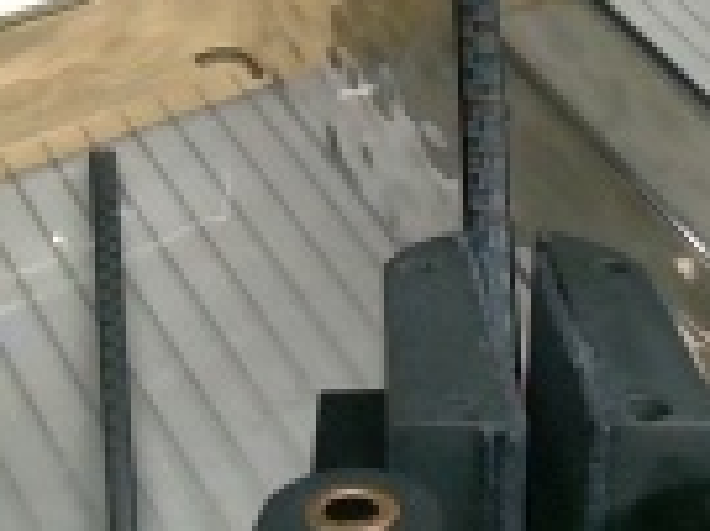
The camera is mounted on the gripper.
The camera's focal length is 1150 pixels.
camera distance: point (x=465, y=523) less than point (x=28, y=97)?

yes

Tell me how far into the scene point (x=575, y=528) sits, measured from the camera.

80mm

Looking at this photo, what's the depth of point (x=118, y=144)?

274mm

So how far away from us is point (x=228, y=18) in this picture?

285mm

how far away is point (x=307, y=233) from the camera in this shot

265mm

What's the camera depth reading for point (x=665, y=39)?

323mm

